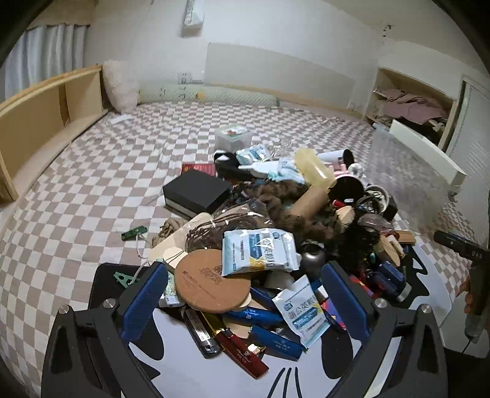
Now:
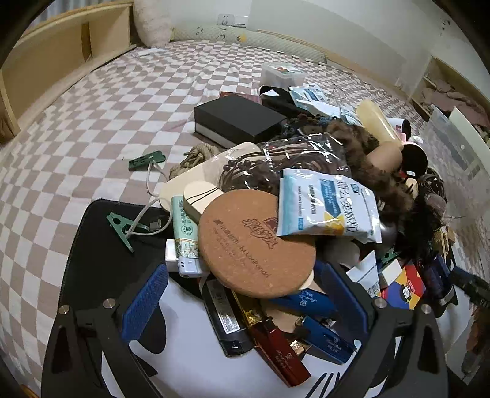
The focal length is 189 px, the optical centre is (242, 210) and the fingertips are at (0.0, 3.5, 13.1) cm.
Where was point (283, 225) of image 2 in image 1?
[224, 269]
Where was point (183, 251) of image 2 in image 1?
[167, 291]
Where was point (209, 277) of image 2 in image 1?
[186, 307]
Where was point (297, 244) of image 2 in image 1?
[236, 279]
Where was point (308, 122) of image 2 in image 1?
[246, 186]
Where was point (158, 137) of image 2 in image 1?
[139, 211]
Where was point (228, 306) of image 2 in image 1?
[200, 324]
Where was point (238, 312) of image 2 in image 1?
[207, 326]
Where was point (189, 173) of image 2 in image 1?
[165, 242]
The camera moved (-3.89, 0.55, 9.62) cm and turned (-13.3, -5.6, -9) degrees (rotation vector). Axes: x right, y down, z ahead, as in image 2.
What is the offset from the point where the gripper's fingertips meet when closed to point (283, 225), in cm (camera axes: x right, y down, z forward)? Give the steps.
In image 1: (224, 269)
Lens distortion: small
Corrected for the turn = (224, 269) rotated by (13.3, 5.6, 9) degrees = (238, 221)
Disparity in x = 238 - 283 = -45 px
Pixels from centre = 238 - 242 = -4 px
Depth = (focal length * move right - pixels from centre * move ahead) / disparity = (189 * (-3.89) - (-4) * 9.62) / (-45) = (-735.21 - (-38.48)) / (-45) = -696.73 / (-45) = 15.5 cm
Right of the camera = (x - centre x) * depth / focal length = (283 - 242) * 15.5 / 189 = 3.4 cm
Down from the camera = (y - centre y) * depth / focal length = (225 - 210) * 15.5 / 189 = 1.2 cm
From the fingertips = (right, down, depth) - fingertips = (3.4, 1.2, 15.5) - (0.0, 3.5, 13.1) = (3.4, -2.3, 2.4) cm
Would the fingertips close on that exact spot? no
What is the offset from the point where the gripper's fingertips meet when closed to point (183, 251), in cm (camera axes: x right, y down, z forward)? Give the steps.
In image 1: (167, 291)
Lens distortion: too large to triangulate
Estimated depth: about 13.7 cm
Right of the camera: about -4.6 cm
Down from the camera: about 3.2 cm
From the fingertips = (right, down, depth) - fingertips = (-4.6, 3.2, 13.7) - (0.0, 3.5, 13.1) = (-4.6, -0.3, 0.6) cm
Would the fingertips close on that exact spot? maybe
